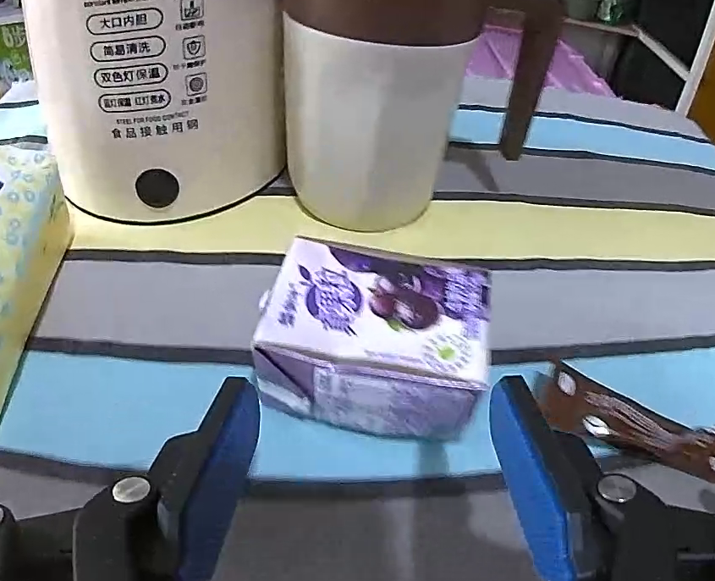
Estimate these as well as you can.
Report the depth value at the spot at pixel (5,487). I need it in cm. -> Depth: 14 cm.
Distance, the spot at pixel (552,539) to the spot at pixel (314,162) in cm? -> It's about 19 cm.
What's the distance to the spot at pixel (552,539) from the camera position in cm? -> Around 7 cm.
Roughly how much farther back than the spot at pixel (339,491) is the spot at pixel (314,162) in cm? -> My estimate is 6 cm.
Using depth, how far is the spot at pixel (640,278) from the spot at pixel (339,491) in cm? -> Looks like 18 cm.
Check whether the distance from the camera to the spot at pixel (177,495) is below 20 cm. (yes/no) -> Yes.
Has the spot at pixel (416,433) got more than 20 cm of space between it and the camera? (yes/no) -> No.
